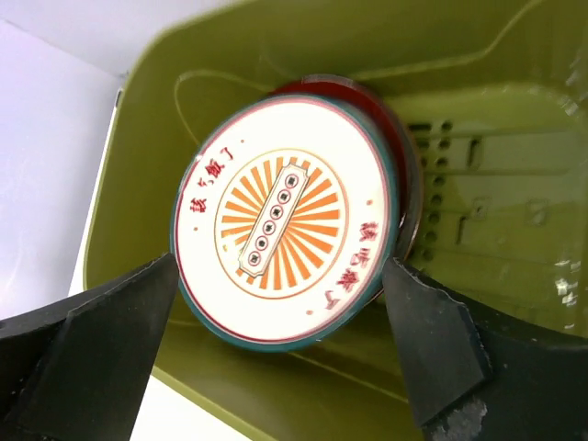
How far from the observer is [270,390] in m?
0.236

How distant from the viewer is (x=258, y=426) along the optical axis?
190mm

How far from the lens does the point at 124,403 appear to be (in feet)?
0.349

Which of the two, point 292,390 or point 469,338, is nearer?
point 469,338

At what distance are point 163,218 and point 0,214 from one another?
459 mm

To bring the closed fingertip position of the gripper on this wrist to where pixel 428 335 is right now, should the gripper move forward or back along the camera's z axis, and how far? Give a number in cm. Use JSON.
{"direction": "back", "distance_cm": 4.7}

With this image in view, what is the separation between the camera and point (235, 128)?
0.314m

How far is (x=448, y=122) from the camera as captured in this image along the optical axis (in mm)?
304

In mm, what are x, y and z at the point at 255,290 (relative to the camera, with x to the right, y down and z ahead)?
(-30, 51, 285)

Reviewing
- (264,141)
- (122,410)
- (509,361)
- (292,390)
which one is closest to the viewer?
(509,361)

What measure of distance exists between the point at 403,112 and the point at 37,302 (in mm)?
753

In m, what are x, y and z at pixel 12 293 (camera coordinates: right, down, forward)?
(-0.525, 0.126, 0.663)

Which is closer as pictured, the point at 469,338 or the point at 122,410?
the point at 469,338

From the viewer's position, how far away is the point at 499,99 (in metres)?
0.279

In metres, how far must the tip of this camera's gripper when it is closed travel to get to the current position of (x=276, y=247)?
0.137

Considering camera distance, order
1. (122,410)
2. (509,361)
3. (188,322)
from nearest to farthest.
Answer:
1. (509,361)
2. (122,410)
3. (188,322)

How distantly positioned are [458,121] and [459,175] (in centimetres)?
4.7

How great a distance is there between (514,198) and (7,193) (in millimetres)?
770

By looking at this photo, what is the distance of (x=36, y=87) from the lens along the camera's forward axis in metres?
0.643

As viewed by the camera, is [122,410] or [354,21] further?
[354,21]

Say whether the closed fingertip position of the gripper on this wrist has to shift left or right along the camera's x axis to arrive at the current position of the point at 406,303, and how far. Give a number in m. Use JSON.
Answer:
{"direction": "right", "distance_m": 0.045}

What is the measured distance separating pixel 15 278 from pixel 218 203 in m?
0.583

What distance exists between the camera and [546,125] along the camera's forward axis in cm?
25.7

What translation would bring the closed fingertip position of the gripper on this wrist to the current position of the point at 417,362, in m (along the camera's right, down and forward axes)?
(0.045, 0.026, -0.038)

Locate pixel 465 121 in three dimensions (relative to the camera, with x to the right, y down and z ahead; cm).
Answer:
(14.1, -8.6, 29.4)

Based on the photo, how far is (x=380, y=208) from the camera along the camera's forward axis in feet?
0.773

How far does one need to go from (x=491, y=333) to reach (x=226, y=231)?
0.841 feet
